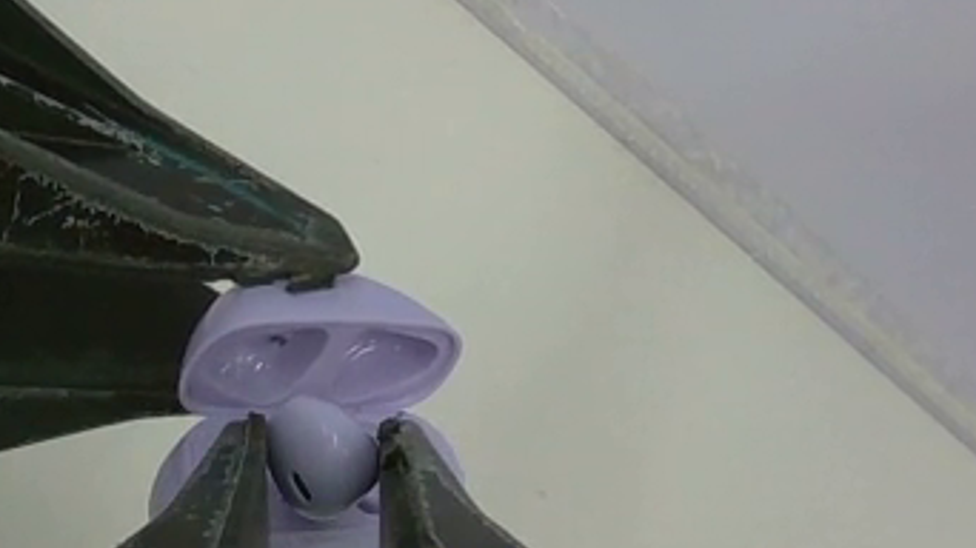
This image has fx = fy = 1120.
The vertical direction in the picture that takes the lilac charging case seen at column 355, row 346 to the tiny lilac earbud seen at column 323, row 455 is down.
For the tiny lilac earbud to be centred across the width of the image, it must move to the right.
